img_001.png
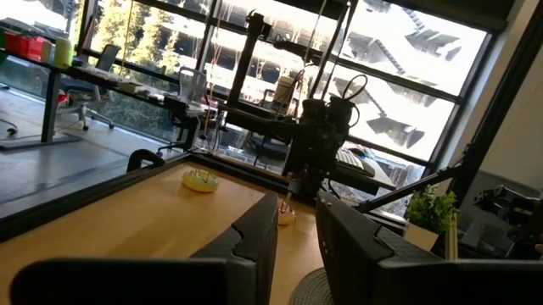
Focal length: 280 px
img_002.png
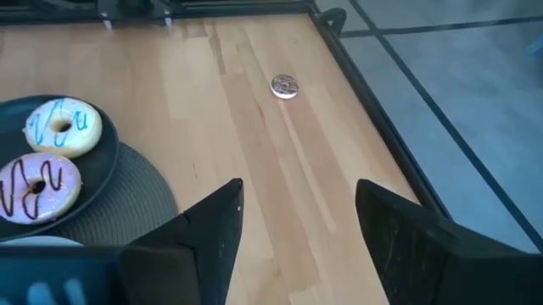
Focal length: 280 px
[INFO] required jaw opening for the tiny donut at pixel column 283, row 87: 5.2 cm
